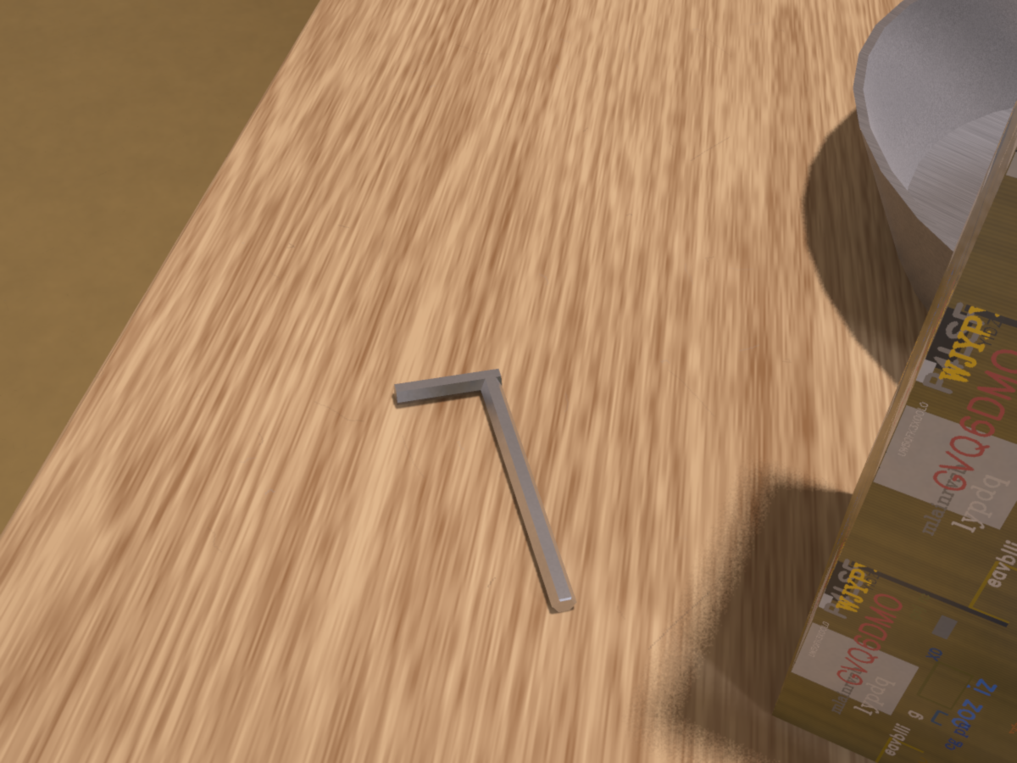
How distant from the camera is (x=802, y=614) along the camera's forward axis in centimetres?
25.4

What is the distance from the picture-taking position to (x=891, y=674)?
0.209 m

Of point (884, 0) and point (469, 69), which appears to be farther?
point (884, 0)

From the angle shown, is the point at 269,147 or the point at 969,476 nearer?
the point at 969,476

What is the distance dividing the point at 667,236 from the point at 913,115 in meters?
0.097

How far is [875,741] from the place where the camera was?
8.83 inches

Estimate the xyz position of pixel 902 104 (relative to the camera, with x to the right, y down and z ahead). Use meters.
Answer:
(0.128, -0.090, 0.364)

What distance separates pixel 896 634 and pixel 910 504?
34 millimetres

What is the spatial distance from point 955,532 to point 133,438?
0.639 ft

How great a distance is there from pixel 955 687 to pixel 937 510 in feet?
0.147

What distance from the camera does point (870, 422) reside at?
0.972 ft

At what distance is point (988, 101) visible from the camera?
1.304 feet

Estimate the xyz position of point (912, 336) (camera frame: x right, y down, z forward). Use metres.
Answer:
(0.115, -0.013, 0.321)

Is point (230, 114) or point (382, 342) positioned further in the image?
point (230, 114)

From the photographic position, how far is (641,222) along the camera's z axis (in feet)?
1.157

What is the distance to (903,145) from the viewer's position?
36.3 cm

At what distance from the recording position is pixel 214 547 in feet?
0.852
